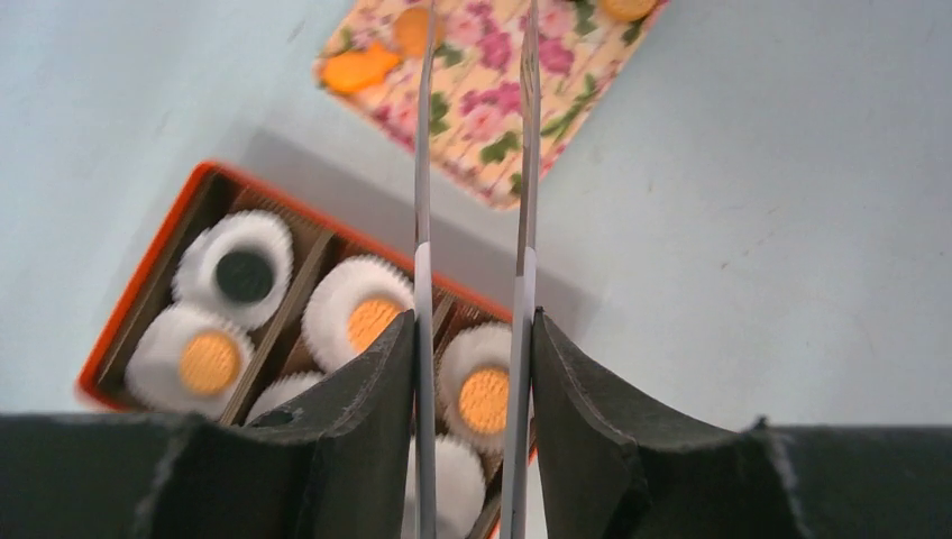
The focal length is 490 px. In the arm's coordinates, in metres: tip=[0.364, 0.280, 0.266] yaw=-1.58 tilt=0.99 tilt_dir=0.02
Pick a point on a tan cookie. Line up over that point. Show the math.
Tan cookie: pixel (411, 23)
Spot straight below the gripper: (491, 319)
Error right in the picture ≈ -0.065 m
Error up in the picture ≈ 0.245 m
Picture right, in the arm's axes = (cos(yaw), sin(yaw)) = (cos(-1.58), sin(-1.58)) = (-0.009, -1.000)
Picture up, in the arm's axes = (-sin(yaw), cos(yaw)) = (1.000, -0.009)
Move = error right × picture right + error up × picture up = -0.065 × (-0.009, -1.000) + 0.245 × (1.000, -0.009) = (0.246, 0.063) m
New position = tip + move = (0.364, 0.280) + (0.246, 0.063) = (0.610, 0.343) m
Length of the move = √(0.246² + 0.063²) = 0.254 m
Lined up before the move (within 0.02 m)? 0.254 ≥ 0.02, so no
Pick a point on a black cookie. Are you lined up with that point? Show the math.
Black cookie: pixel (243, 270)
Spot straight below the gripper: (491, 319)
Error right in the picture ≈ -0.202 m
Error up in the picture ≈ 0.040 m
Picture right, in the arm's axes = (cos(yaw), sin(yaw)) = (cos(-1.58), sin(-1.58)) = (-0.009, -1.000)
Picture up, in the arm's axes = (-sin(yaw), cos(yaw)) = (1.000, -0.009)
Move = error right × picture right + error up × picture up = -0.202 × (-0.009, -1.000) + 0.040 × (1.000, -0.009) = (0.042, 0.202) m
New position = tip + move = (0.364, 0.280) + (0.042, 0.202) = (0.406, 0.482) m
Length of the move = √(0.042² + 0.202²) = 0.206 m
Lined up (within 0.02 m)? 0.206 ≥ 0.02, so no
